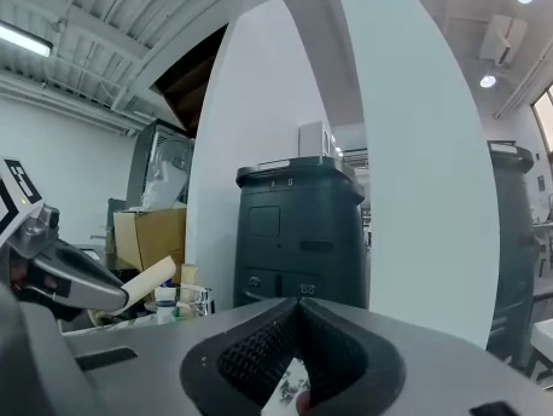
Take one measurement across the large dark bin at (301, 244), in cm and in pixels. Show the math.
Actual size ≈ 52.7 cm
Edge pixels: (238, 231), (362, 232)
Size in the image = √((362 - 238)² + (232 - 231)²) = 124 px
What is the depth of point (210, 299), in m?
0.344
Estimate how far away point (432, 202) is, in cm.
24.3
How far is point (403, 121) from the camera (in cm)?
27.0
